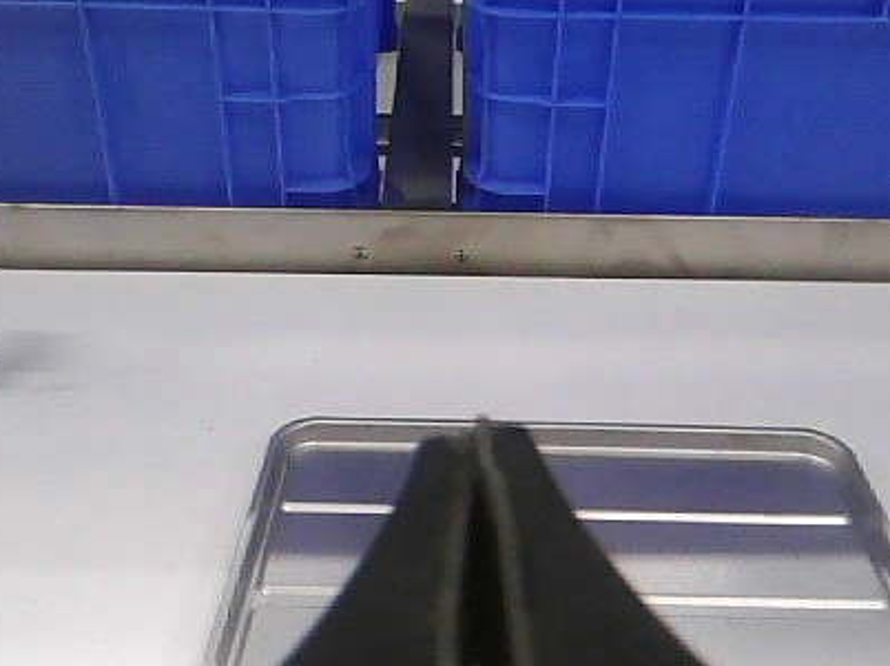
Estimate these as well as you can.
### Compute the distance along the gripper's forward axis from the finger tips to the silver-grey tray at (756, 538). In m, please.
About 0.241 m along the axis.

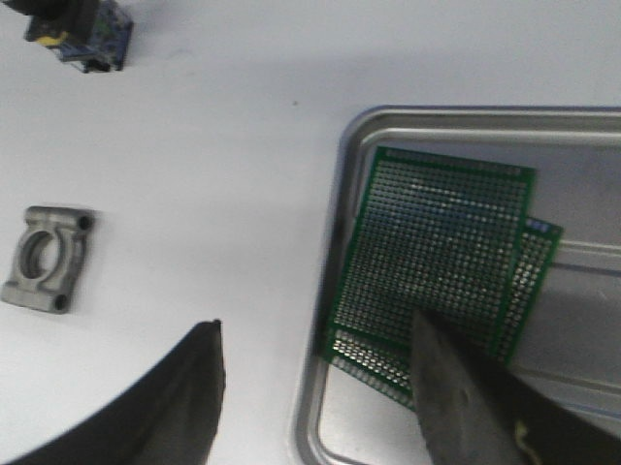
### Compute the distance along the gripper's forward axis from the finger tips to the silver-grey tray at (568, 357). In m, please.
About 0.035 m along the axis.

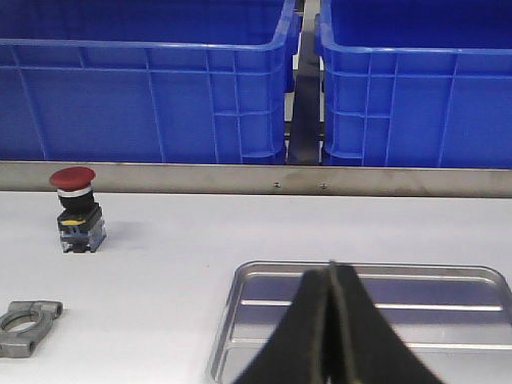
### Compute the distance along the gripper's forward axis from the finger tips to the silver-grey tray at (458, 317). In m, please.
About 0.241 m along the axis.

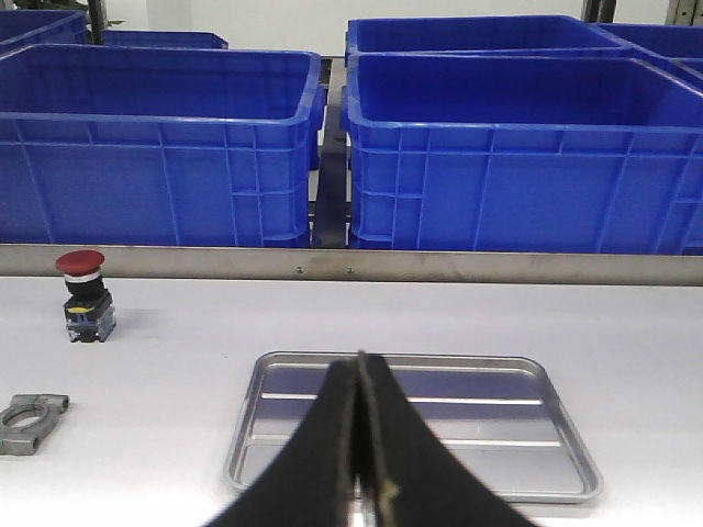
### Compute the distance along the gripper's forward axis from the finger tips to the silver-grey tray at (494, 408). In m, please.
About 0.244 m along the axis.

